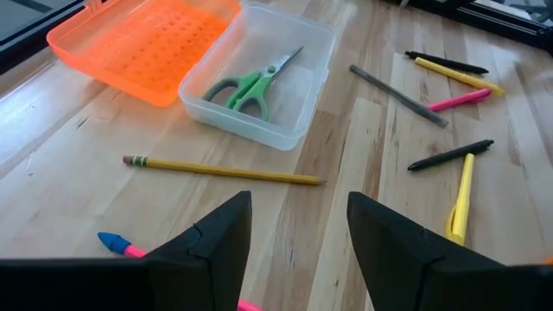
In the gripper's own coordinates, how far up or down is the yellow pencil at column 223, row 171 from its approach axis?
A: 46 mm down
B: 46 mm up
A: 46 mm down
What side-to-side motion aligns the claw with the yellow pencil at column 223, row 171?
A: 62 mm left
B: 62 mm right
A: 62 mm left
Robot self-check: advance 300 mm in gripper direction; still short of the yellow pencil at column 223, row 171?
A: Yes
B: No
B: No
